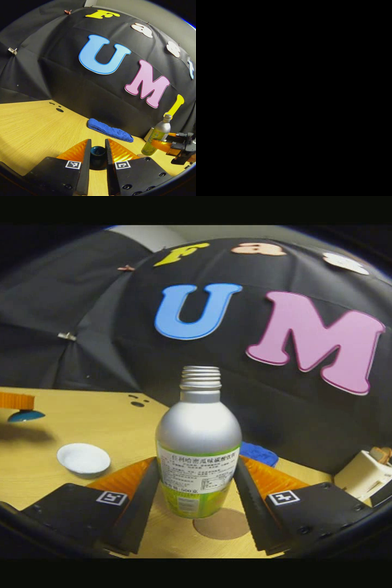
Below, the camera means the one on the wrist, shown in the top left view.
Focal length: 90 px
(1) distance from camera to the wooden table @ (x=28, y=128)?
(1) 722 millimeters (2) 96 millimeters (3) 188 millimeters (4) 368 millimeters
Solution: 3
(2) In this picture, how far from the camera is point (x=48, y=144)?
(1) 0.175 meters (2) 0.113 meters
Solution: 1
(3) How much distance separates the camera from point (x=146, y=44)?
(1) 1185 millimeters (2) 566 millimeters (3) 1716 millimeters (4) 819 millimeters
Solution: 2
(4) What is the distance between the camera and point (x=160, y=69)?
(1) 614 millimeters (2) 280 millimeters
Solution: 1
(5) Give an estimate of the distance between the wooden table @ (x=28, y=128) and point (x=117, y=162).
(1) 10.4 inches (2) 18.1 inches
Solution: 1
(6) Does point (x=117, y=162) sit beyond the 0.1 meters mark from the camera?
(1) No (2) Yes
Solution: 1
